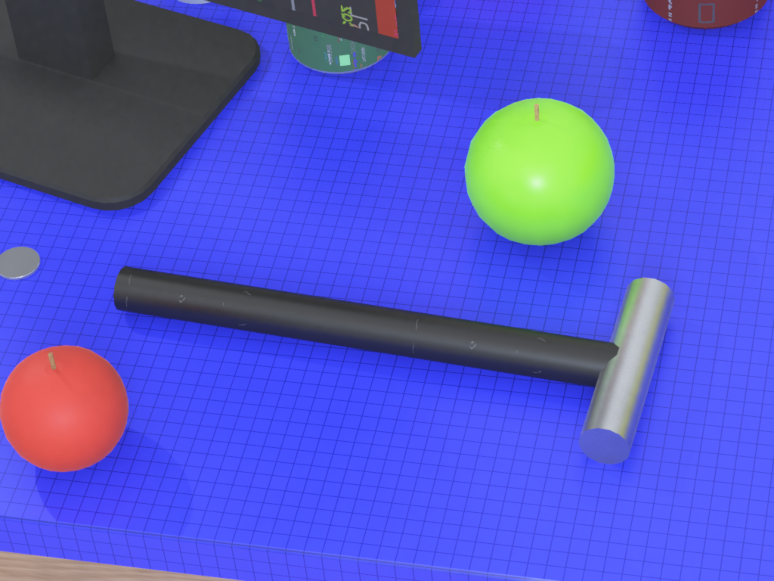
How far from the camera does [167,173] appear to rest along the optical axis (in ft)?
4.55

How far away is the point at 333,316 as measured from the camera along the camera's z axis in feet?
4.14

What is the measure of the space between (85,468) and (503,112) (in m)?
0.30

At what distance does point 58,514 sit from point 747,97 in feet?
1.58

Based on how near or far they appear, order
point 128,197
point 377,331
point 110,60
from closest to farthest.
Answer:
1. point 377,331
2. point 128,197
3. point 110,60

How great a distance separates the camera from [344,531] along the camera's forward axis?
1188 mm

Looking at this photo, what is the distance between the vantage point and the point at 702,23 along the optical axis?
1437mm

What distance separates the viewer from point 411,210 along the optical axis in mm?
1353

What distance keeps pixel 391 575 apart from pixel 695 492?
0.16 meters

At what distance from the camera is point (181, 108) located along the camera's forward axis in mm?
1418

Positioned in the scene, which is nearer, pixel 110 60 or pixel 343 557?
pixel 343 557

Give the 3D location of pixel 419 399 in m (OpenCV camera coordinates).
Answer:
(0.017, 0.058, 1.248)

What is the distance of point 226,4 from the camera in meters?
1.32

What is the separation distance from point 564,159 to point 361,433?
0.605 ft

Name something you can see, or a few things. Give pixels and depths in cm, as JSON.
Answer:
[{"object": "coin", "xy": [19, 262], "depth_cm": 134.4}]

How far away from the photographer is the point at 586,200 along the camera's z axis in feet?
4.20

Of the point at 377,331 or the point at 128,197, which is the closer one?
the point at 377,331

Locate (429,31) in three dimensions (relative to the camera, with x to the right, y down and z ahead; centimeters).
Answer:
(2.6, -16.0, 146.7)
